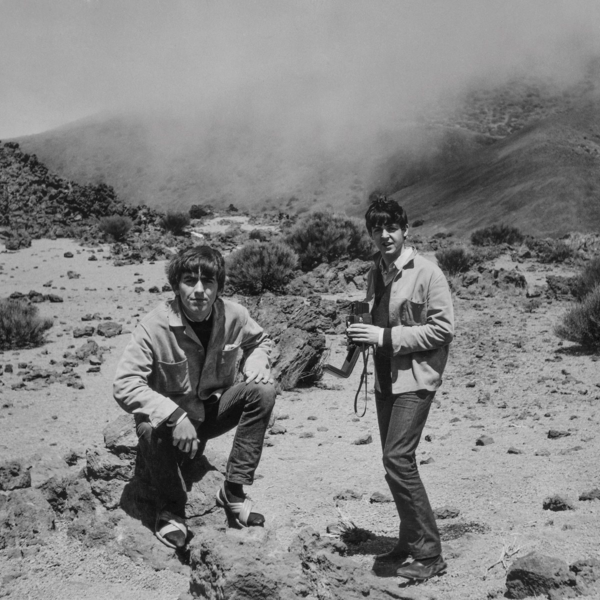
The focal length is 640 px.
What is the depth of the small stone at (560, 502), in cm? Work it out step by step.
Edge pixels: (542, 507), (572, 504)
Actual size ≈ 14.5 cm
Size in the image = sqrt((572 - 542)^2 + (507 - 504)^2) = 30 px
Depth = focal length * actual size / size in the image = 640 * 14.5 / 30 = 309.3 cm
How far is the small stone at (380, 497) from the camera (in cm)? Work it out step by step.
Edge pixels: (369, 499), (393, 499)
Actual size ≈ 13.0 cm
Size in the image = 393 - 369 = 24 px
Depth = focal length * actual size / size in the image = 640 * 13.0 / 24 = 346.7 cm
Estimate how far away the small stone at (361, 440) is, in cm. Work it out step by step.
Edge pixels: (352, 444), (372, 437)
Actual size ≈ 15.0 cm
Size in the image = sqrt((372 - 352)^2 + (444 - 437)^2) = 21 px
Depth = focal length * actual size / size in the image = 640 * 15.0 / 21 = 457.1 cm
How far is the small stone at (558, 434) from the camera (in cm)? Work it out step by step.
Edge pixels: (547, 434), (570, 434)
Actual size ≈ 15.9 cm
Size in the image = 570 - 547 = 23 px
Depth = focal length * actual size / size in the image = 640 * 15.9 / 23 = 442.4 cm
